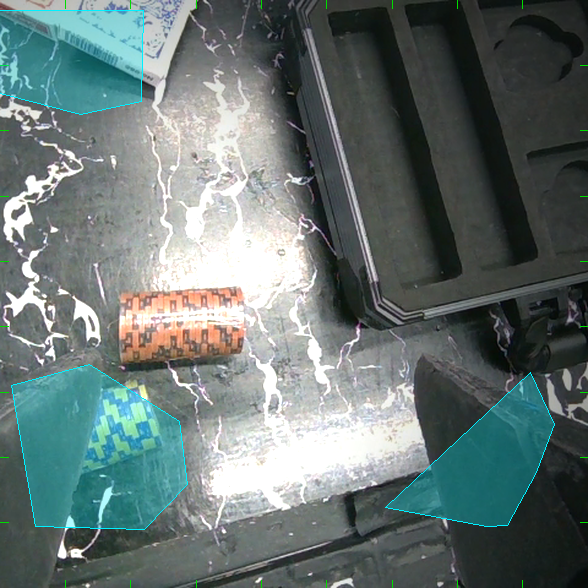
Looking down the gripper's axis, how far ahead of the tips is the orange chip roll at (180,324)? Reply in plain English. The remaining forward travel before the fingers are even with the orange chip roll at (180,324) is 9.0cm.
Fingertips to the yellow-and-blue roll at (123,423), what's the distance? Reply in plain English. Measured at the fingertips, my distance to the yellow-and-blue roll at (123,423) is 14.9cm.
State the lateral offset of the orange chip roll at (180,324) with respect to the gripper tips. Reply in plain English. Seen from the wrist camera, the orange chip roll at (180,324) is offset from the fingertips by 4.2cm to the left.
